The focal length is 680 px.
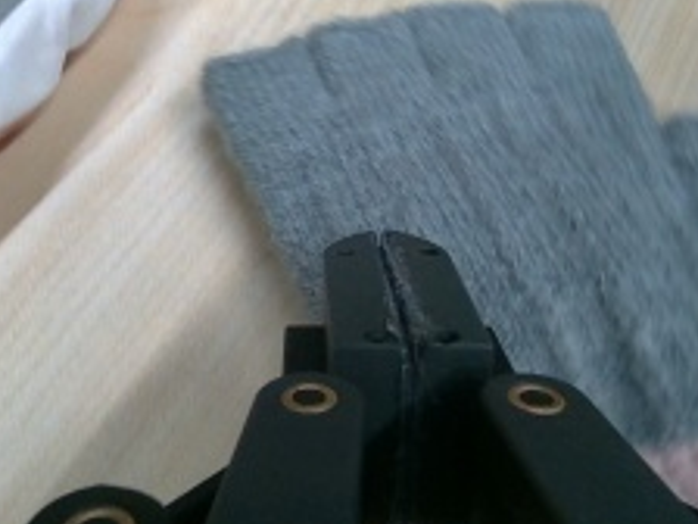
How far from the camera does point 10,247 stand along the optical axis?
12.3cm

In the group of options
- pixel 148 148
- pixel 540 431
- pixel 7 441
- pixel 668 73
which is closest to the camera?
pixel 540 431

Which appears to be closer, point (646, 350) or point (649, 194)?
point (646, 350)

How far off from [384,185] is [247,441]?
79 millimetres

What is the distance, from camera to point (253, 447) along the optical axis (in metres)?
0.063

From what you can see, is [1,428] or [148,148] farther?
[148,148]

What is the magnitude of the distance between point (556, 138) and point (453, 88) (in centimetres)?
2.6

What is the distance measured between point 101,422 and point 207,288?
0.101 ft

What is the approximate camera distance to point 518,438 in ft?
0.215

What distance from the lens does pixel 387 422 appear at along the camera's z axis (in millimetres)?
77

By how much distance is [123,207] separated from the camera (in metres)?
0.132

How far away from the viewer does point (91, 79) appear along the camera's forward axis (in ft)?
0.465

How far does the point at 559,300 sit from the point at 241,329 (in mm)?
59

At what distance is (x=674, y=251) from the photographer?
139 mm

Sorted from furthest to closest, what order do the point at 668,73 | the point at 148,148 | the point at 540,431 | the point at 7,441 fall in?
the point at 668,73
the point at 148,148
the point at 7,441
the point at 540,431

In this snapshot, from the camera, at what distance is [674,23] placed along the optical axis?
19.3 cm

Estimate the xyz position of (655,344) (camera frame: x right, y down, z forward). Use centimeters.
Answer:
(5.5, 1.5, 12.4)

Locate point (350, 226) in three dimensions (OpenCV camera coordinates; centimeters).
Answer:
(0.0, -0.7, 12.6)

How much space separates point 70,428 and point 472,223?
82 mm

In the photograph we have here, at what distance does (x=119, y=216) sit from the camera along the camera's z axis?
13.1cm

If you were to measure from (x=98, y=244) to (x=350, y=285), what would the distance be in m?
0.062

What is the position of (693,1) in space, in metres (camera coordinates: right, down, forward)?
(0.100, -0.076, 0.199)
